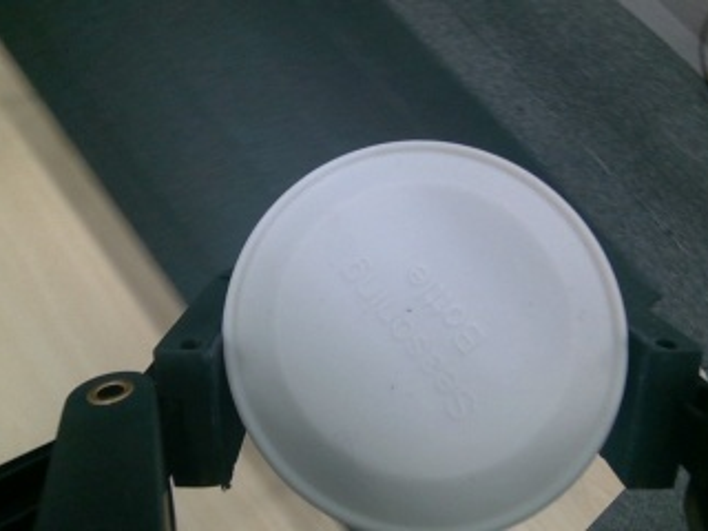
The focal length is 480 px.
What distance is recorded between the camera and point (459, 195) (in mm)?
88

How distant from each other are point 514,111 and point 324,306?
136.1 cm

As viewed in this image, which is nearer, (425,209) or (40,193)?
(425,209)

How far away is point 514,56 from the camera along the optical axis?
1350 millimetres

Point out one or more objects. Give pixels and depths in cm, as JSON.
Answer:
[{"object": "white lid", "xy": [425, 332], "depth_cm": 8.2}]

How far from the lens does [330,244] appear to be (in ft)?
0.283

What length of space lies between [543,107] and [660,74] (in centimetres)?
39.9

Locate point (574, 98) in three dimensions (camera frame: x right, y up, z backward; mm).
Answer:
(615, 467, -1329)

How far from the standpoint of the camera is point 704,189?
1.291 m

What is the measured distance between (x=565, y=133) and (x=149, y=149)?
44.49 inches

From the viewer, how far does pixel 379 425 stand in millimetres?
78

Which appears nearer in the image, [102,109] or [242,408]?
[242,408]

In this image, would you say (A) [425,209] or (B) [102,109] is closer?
(A) [425,209]

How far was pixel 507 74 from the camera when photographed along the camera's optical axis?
1.330 meters

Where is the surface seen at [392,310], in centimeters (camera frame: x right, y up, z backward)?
(0.7, -0.8, -8.3)

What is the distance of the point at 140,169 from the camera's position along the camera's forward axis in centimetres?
52.3

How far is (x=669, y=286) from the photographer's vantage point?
120.5 cm

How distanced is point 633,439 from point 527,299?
2.9 cm
